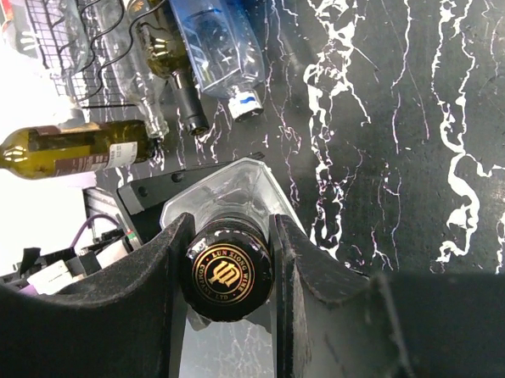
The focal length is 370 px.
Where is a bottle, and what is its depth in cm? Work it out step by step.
Pixel: (42, 152)
Opposite edges: (34, 127), (40, 178)
Apparent span = sqrt((40 - 34)^2 + (178 - 127)^2) = 51 px
Actual span ≈ 7.0 cm
Distance from the camera = focal length * actual span / apparent span = 370 * 7.0 / 51 = 50.8 cm
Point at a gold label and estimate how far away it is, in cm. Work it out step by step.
Pixel: (224, 272)
Opposite edges: (193, 274), (254, 274)
Apparent span = 254 - 193 = 61 px
Actual span ≈ 1.8 cm
Distance from the camera = focal length * actual span / apparent span = 370 * 1.8 / 61 = 10.9 cm
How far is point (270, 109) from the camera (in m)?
0.433
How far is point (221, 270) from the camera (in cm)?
11.0
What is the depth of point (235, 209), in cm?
14.1
